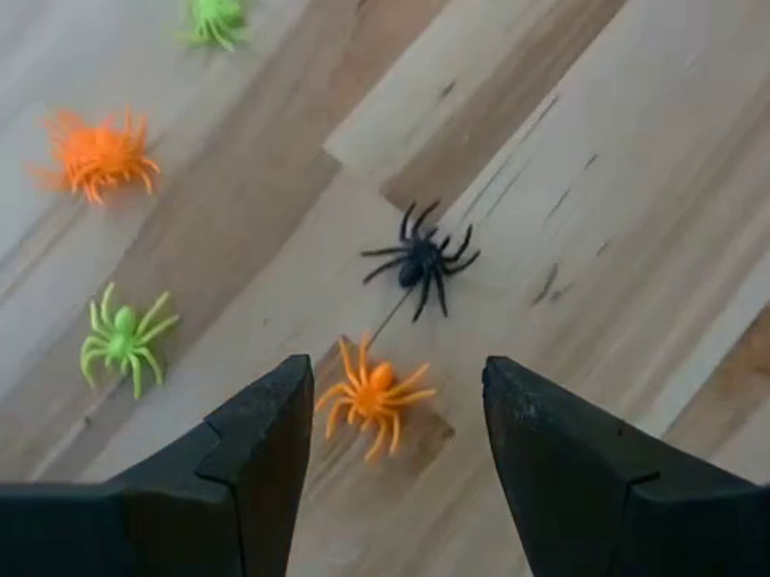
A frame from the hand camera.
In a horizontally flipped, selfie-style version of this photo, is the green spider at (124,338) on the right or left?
right
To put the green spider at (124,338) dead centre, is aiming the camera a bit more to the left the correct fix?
yes
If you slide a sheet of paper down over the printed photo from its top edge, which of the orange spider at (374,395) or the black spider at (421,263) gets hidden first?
the black spider
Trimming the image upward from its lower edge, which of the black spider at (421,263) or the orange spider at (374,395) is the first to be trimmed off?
the orange spider
